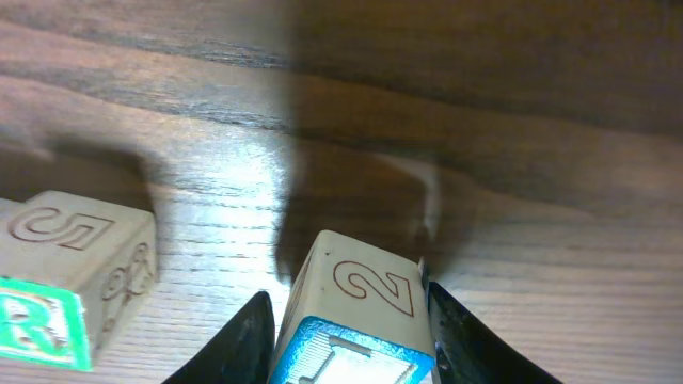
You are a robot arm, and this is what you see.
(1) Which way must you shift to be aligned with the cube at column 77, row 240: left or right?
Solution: Hmm, left.
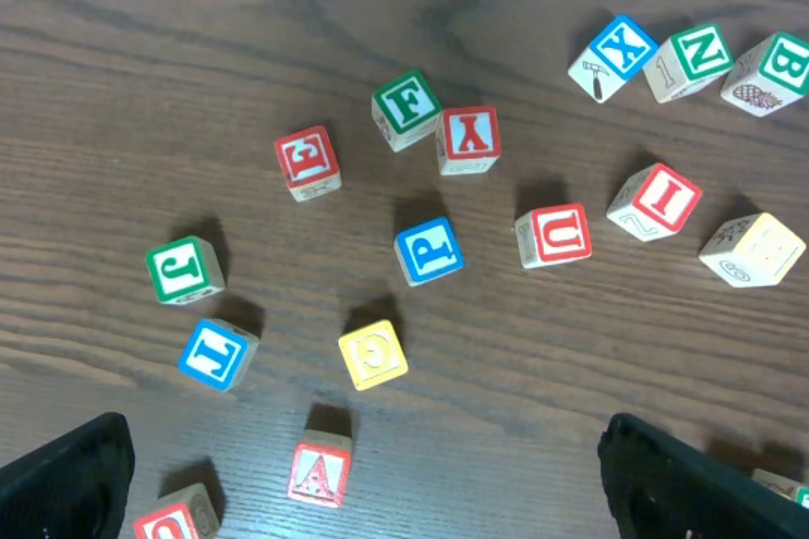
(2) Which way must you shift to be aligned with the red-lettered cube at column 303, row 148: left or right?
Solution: Hmm, left.
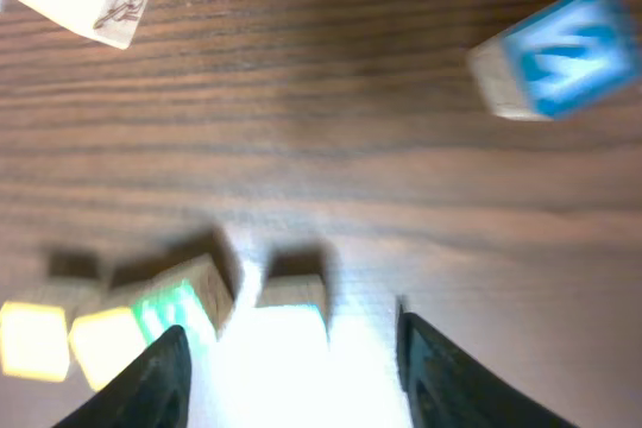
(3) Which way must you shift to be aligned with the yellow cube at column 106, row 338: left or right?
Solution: Hmm, left.
